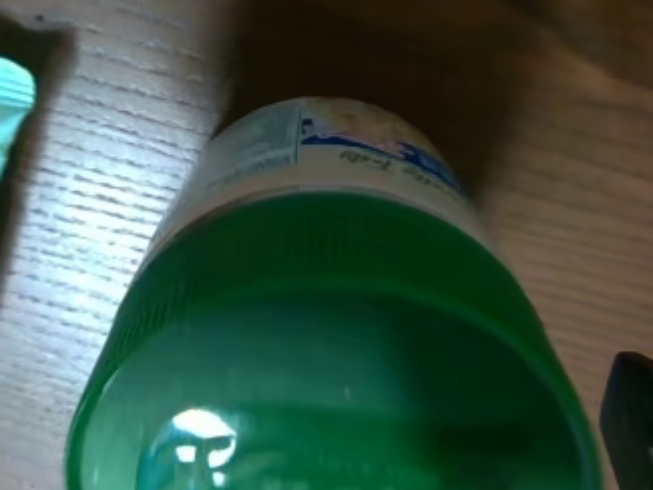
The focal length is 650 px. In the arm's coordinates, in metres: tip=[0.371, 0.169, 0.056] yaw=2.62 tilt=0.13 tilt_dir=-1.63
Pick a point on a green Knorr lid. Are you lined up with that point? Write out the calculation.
Green Knorr lid: at (332, 402)
Where the gripper would land: (260, 419)
Error right in the picture: about 0.009 m
Error up in the picture: about 0.016 m
Picture right, in the arm's axes = (cos(yaw), sin(yaw)) = (cos(2.62), sin(2.62)) = (-0.867, 0.498)
Picture up, in the arm's axes = (-sin(yaw), cos(yaw)) = (-0.498, -0.867)
Move = error right * picture right + error up * picture up = 0.009 * (-0.867, 0.498) + 0.016 * (-0.498, -0.867) = (-0.016, -0.009) m
Target = tip + move = (0.371, 0.169) + (-0.016, -0.009) = (0.355, 0.160) m
Distance to move = sqrt((-0.016)^2 + (-0.009)^2) = 0.018 m
Lined up (within 0.02 m)? 0.018 < 0.02, so yes
